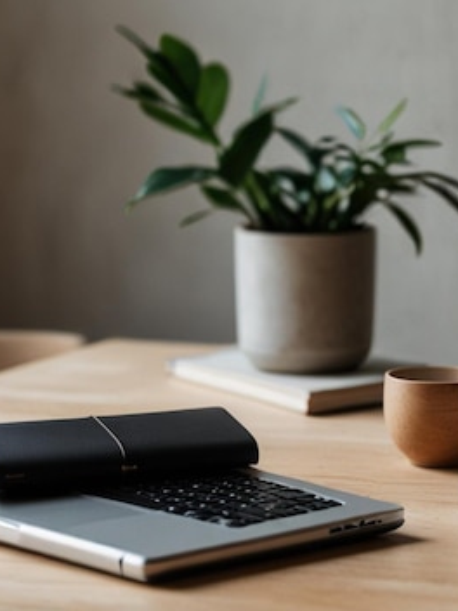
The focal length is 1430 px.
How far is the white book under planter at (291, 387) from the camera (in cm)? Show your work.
Endpoints: (171, 372), (383, 387)
Actual size ≈ 24.9 cm
Size in the image = √((383 - 171)² + (387 - 372)²) = 213 px
Depth = focal length · actual size / size in the image = 1430 · 24.9 / 213 = 167.2 cm
